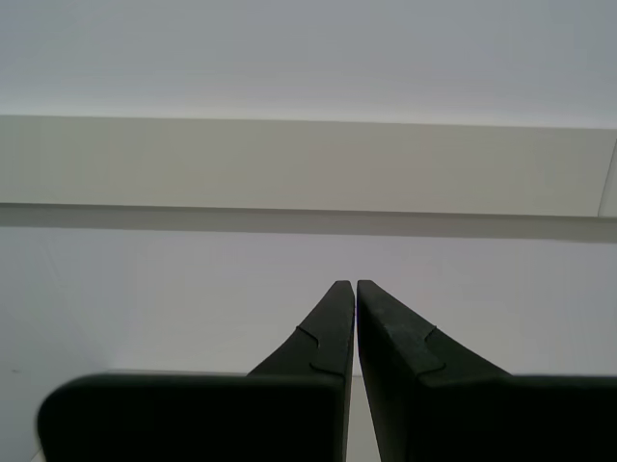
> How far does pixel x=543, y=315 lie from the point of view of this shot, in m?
Around 0.584 m.
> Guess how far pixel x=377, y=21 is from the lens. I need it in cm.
Around 43.0 cm.
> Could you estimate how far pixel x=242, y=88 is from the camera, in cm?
Around 44.1 cm.
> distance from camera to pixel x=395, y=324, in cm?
Around 7.6 cm.
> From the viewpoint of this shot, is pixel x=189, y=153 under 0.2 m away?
Nope.
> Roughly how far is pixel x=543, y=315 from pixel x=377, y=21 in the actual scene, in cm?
Around 48.9 cm.
